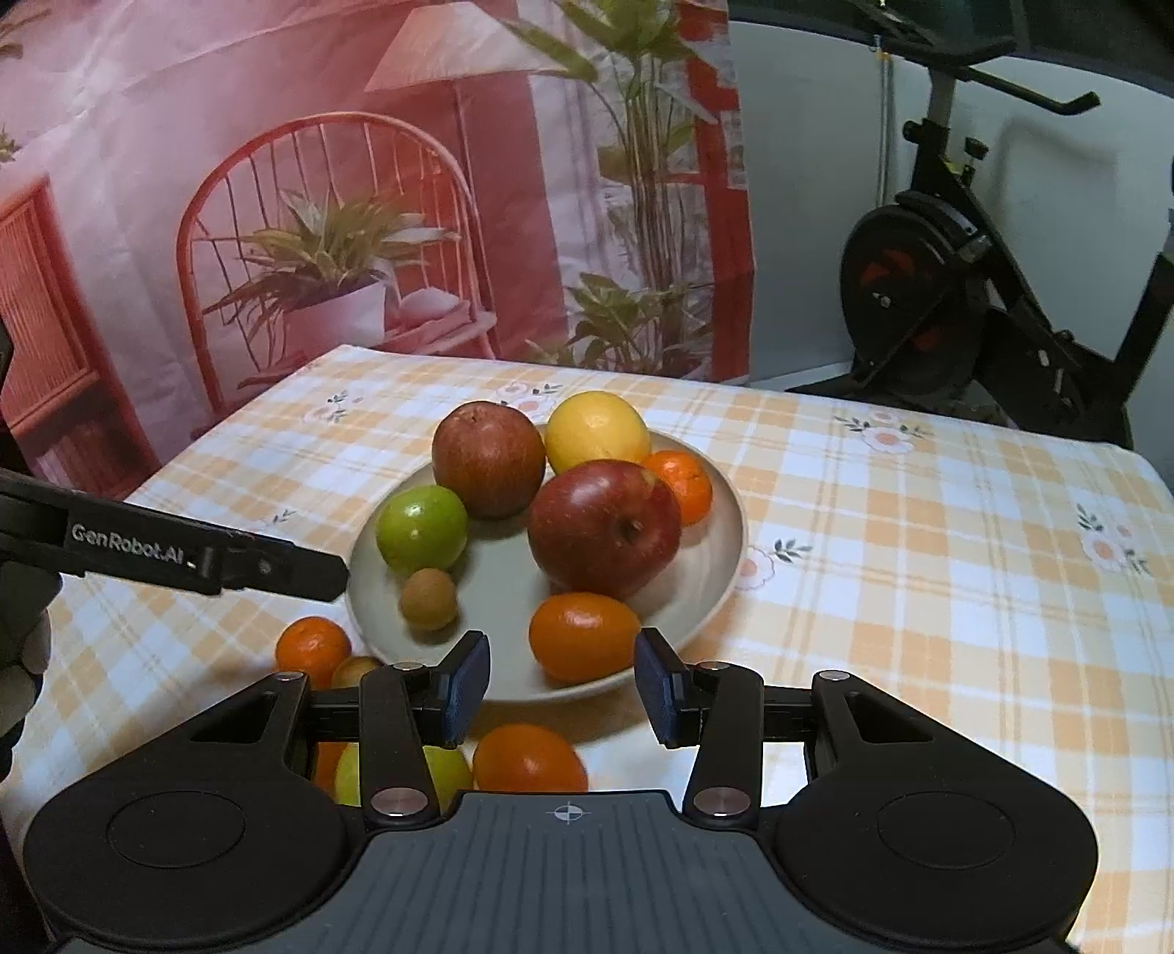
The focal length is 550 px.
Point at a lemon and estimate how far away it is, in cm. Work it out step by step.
Position in the image: (596, 430)
Opposite edges: (543, 437), (644, 422)
Span in the image = √((644 − 543)² + (437 − 422)²) = 102 px
Real span ≈ 5.4 cm
Distance from the camera = focal length × real span ÷ span in the image = 550 × 5.4 ÷ 102 = 29.1 cm
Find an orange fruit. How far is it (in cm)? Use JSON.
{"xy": [529, 760], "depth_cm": 16.1}
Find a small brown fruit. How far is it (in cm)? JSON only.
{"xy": [430, 599], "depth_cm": 23.5}
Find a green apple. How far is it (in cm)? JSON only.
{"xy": [423, 533], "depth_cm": 25.3}
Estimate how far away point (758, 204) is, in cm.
110.4
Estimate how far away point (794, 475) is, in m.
0.31
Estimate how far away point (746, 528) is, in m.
0.24
